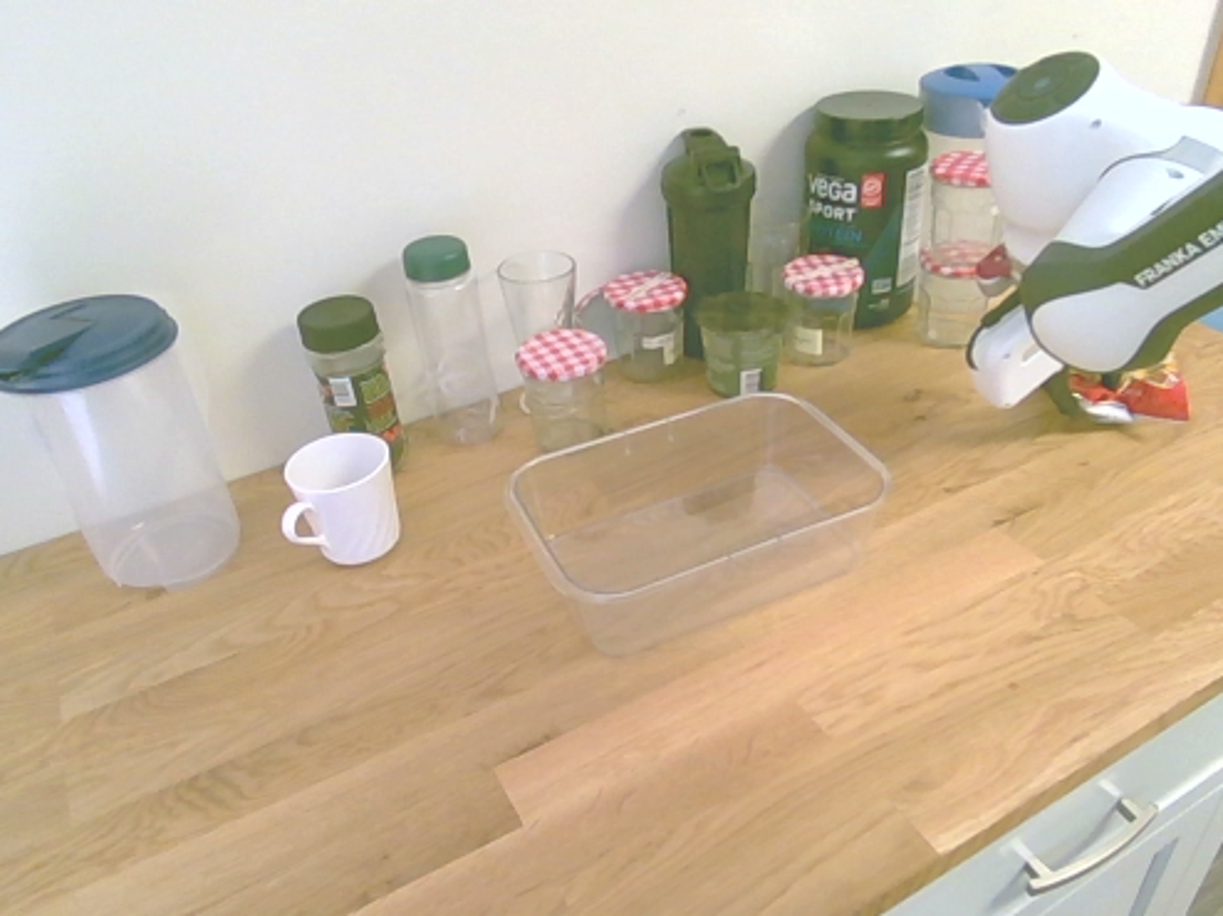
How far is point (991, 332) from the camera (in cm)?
74.5
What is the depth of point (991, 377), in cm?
76.4
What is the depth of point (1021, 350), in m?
0.750
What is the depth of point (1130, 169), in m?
0.592
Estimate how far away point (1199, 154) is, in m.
0.571
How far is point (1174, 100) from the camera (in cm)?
59.0
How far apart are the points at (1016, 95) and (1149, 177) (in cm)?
10.1
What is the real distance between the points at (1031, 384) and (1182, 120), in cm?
24.3
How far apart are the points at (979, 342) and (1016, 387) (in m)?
0.060
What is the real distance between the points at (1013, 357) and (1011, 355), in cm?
0.5
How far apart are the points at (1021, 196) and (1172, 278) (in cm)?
16.0
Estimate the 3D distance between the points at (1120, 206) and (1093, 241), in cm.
3.1
